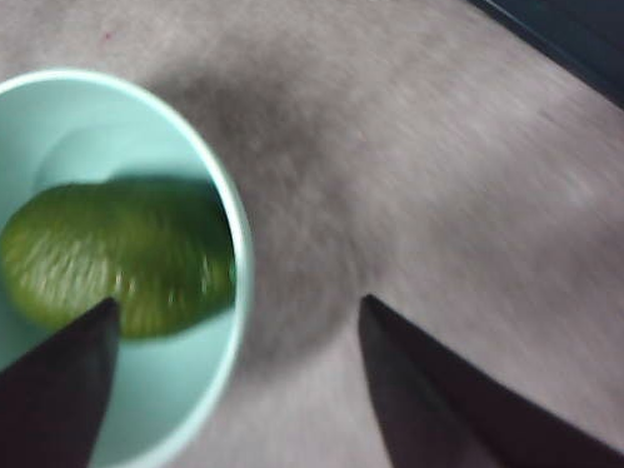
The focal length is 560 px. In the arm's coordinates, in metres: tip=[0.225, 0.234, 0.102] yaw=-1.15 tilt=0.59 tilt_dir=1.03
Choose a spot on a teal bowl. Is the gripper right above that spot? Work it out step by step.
Teal bowl: pixel (44, 130)
Spot straight below the gripper: (317, 286)
Error right in the picture ≈ -0.089 m
Error up in the picture ≈ 0.053 m
Picture right, in the arm's axes = (cos(yaw), sin(yaw)) = (cos(-1.15), sin(-1.15)) = (0.408, -0.913)
Picture up, in the arm's axes = (-sin(yaw), cos(yaw)) = (0.913, 0.408)
Move = error right × picture right + error up × picture up = -0.089 × (0.408, -0.913) + 0.053 × (0.913, 0.408) = (0.012, 0.103) m
Target = tip + move = (0.225, 0.234) + (0.012, 0.103) = (0.237, 0.337) m
Distance to move = √(0.012² + 0.103²) = 0.104 m
Lined up (within 0.02 m)? 0.104 ≥ 0.02, so no
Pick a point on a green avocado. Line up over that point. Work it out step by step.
Green avocado: pixel (144, 243)
Spot straight below the gripper: (317, 286)
Error right in the picture ≈ -0.043 m
Error up in the picture ≈ 0.015 m
Picture right, in the arm's axes = (cos(yaw), sin(yaw)) = (cos(-1.15), sin(-1.15)) = (0.408, -0.913)
Picture up, in the arm's axes = (-sin(yaw), cos(yaw)) = (0.913, 0.408)
Move = error right × picture right + error up × picture up = -0.043 × (0.408, -0.913) + 0.015 × (0.913, 0.408) = (-0.004, 0.045) m
Target = tip + move = (0.225, 0.234) + (-0.004, 0.045) = (0.221, 0.279) m
Distance to move = √((-0.004)² + 0.045²) = 0.045 m
Lined up to begin with (within 0.02 m)? 0.045 ≥ 0.02, so no
